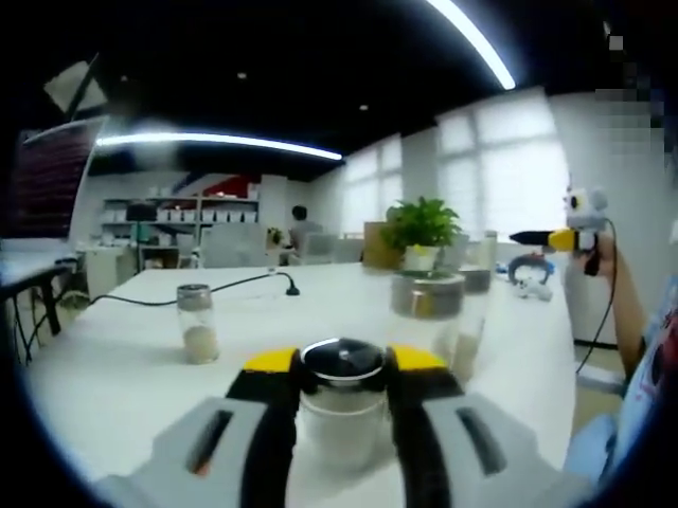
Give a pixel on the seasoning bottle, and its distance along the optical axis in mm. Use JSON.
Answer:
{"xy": [341, 407], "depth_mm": 86}

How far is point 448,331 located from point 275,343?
24.5 centimetres

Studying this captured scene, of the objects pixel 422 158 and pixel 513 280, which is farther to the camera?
pixel 422 158

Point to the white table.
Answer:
(106, 370)

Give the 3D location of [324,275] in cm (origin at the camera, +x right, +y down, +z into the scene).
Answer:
(-8.5, 10.2, 91.9)

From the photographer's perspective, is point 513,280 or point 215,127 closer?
point 513,280

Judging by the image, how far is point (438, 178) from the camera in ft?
8.705

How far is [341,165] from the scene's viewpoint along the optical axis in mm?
4631

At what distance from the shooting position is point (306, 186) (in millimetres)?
5606

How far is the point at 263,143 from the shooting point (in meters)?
3.199

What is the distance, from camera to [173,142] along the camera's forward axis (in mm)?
3160

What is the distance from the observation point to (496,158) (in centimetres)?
192.8

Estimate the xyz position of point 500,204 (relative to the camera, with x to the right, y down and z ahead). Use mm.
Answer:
(1709, -510, 1958)

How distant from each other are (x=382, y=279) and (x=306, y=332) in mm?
567

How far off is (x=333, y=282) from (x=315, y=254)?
187.2 centimetres

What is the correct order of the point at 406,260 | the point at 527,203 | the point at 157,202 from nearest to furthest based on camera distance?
1. the point at 406,260
2. the point at 527,203
3. the point at 157,202

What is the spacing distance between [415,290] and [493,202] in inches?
100.56

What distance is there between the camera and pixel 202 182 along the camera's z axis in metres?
4.213

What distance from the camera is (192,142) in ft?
11.042
